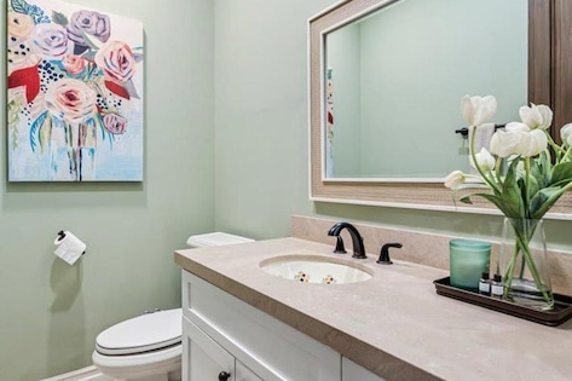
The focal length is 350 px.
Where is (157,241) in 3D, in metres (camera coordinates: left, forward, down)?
(0.75, 2.02, 0.29)

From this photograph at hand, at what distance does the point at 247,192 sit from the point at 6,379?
141 centimetres

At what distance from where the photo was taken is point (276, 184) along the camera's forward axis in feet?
5.57

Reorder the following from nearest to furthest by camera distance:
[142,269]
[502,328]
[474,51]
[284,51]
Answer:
[502,328]
[474,51]
[284,51]
[142,269]

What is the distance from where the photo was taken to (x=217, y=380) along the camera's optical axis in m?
1.03

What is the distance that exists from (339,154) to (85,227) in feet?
4.45

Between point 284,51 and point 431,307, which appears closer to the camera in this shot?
point 431,307

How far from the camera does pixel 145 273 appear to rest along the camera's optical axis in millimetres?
1982

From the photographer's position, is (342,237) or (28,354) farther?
(28,354)

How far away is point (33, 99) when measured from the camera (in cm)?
161

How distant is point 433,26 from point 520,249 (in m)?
0.73

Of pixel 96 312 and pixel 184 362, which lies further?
pixel 96 312

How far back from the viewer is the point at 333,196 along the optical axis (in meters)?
1.37

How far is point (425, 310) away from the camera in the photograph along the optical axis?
69cm

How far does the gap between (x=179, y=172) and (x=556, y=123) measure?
5.90 feet

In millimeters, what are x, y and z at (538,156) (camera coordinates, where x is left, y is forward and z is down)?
(-548, 755, -74)

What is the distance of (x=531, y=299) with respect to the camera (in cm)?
68

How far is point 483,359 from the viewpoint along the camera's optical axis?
497 mm

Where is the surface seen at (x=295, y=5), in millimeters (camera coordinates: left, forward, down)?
(-43, 1549, -833)

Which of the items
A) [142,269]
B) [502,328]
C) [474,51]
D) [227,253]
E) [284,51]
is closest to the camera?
[502,328]

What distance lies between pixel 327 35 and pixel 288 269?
3.06 ft

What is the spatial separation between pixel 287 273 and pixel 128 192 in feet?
3.79

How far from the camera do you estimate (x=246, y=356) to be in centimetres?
88
